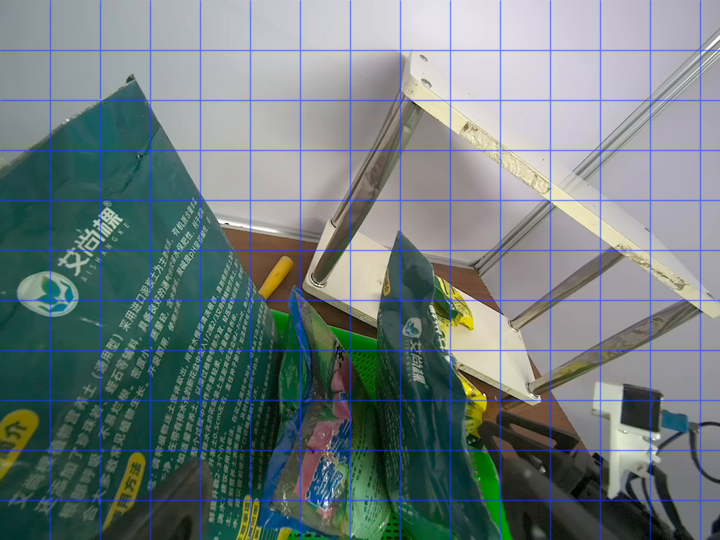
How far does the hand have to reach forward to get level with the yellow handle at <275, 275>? Depth-wise, along the approach, the yellow handle at <275, 275> lies in front of the fingers by 39.0 centimetres.
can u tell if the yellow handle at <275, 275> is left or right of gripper Horizontally, the yellow handle at <275, 275> is offset from the gripper to the left.
